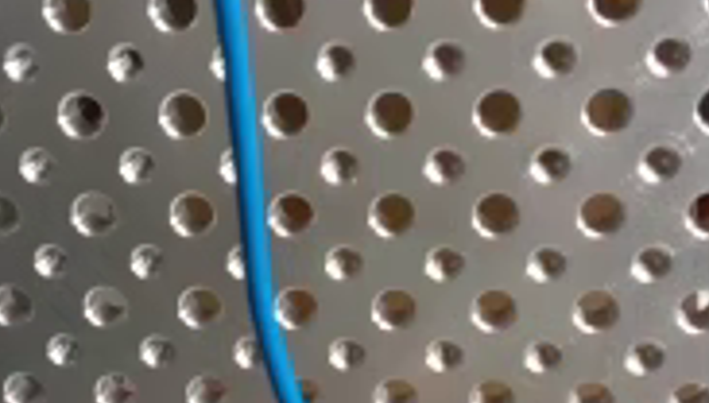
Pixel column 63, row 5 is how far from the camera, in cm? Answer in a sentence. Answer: The distance from the camera to pixel column 63, row 5 is 22.7 cm.
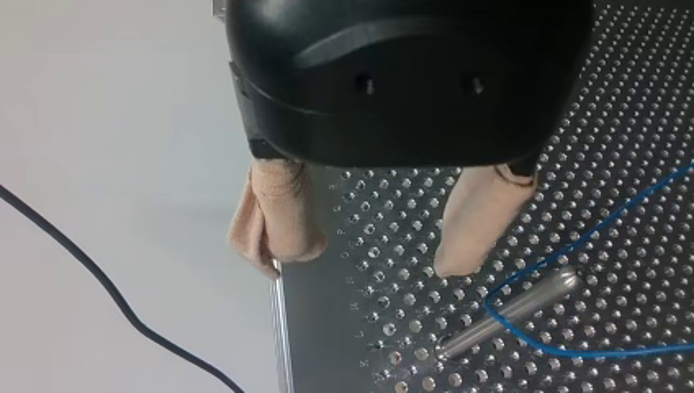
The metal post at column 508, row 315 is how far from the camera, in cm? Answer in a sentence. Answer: The distance from the camera to the metal post at column 508, row 315 is 26.4 cm.
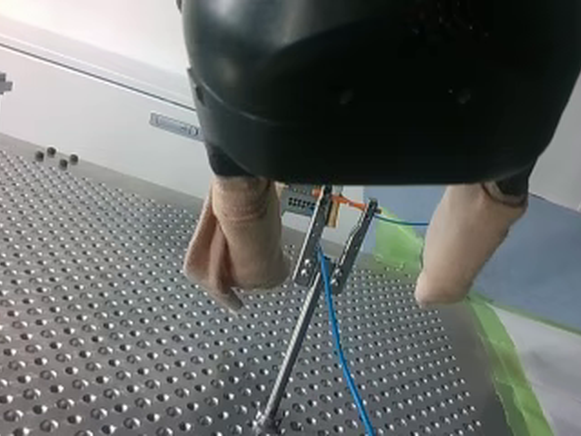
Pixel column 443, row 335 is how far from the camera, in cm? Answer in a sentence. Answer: The distance from the camera to pixel column 443, row 335 is 58.1 cm.
